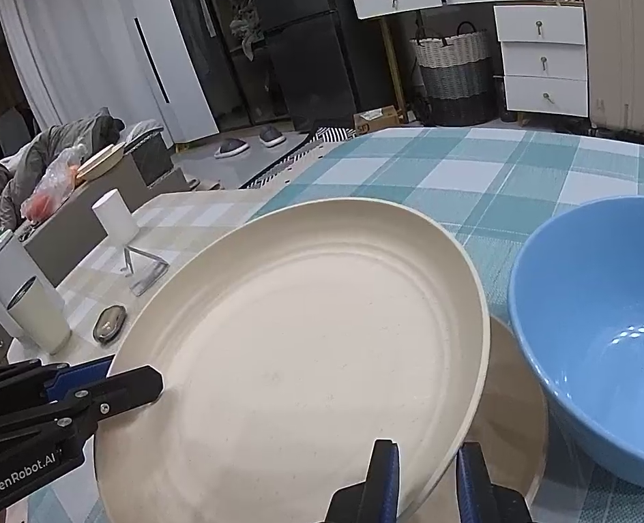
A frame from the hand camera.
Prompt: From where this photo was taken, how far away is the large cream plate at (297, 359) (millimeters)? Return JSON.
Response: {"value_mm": 186}

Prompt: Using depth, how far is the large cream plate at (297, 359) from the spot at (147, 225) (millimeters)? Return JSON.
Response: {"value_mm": 965}

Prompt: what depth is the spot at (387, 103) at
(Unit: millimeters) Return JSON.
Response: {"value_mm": 2320}

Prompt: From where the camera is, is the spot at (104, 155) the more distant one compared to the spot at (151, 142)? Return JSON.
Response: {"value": false}

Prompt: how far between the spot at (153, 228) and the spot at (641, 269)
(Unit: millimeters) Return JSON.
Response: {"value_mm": 991}

